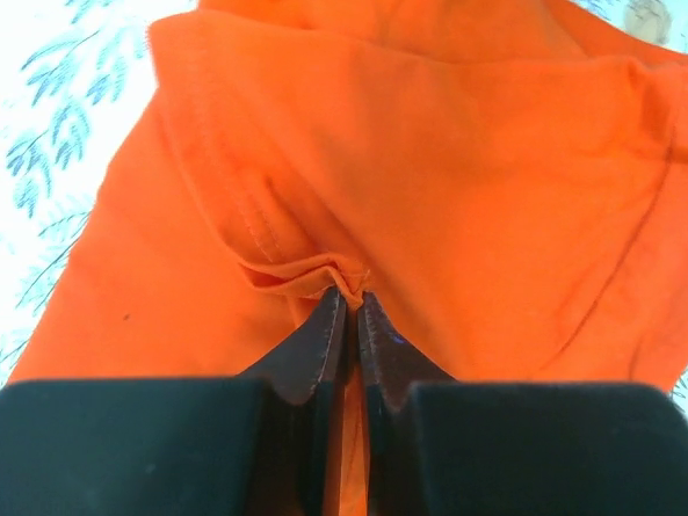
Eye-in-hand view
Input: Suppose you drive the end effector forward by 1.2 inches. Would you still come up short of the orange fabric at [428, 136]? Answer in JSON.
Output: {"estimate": true}
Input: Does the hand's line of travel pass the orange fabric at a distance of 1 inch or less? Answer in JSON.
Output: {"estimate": false}
